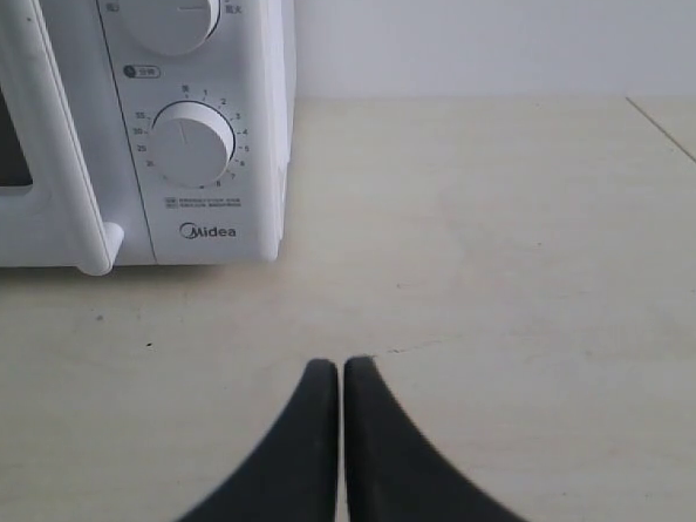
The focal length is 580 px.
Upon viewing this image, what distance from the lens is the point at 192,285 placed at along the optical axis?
1.283ft

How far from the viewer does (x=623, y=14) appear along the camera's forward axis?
62.0 cm

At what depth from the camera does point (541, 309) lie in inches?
15.26

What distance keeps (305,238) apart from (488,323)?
150 millimetres

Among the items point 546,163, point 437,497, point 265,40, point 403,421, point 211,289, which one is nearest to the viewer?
point 437,497

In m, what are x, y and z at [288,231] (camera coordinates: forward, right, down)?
(0.448, -0.046, -0.023)

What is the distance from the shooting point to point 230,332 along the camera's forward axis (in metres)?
0.358

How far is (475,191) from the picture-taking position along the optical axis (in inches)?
19.87

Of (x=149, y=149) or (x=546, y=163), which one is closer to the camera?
(x=149, y=149)

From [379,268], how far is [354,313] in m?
0.051

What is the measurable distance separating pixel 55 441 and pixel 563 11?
1.996ft

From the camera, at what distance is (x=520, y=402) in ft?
1.066

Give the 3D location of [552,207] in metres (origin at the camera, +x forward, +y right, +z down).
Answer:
(0.488, 0.172, -0.046)

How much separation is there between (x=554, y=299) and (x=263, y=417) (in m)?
0.211

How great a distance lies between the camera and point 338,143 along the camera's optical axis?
0.569m

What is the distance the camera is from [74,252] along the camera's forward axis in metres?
0.351

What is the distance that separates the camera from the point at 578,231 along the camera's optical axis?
46.1cm

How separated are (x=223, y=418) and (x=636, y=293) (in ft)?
0.943

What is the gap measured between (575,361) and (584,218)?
166 mm

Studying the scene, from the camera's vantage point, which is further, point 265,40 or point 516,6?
point 516,6

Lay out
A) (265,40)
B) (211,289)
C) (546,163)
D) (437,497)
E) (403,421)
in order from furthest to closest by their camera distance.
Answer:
(546,163) → (211,289) → (265,40) → (403,421) → (437,497)

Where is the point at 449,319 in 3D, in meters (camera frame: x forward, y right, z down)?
(0.375, 0.065, 0.038)

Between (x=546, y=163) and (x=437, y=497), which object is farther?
(x=546, y=163)
